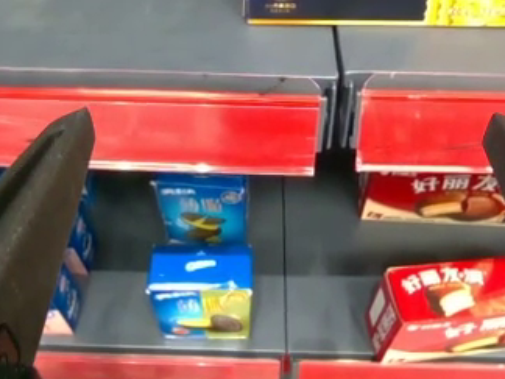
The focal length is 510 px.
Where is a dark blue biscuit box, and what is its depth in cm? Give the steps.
Pixel: (201, 198)
Endpoints: (161, 208), (247, 208)
Span in pixels = 247 - 161 = 86 px
Actual span: about 9.3 cm
Distance = focal length * actual span / span in pixels = 510 * 9.3 / 86 = 55.2 cm
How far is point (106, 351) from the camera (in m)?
0.53
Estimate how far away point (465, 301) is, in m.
0.47
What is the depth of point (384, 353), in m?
0.51
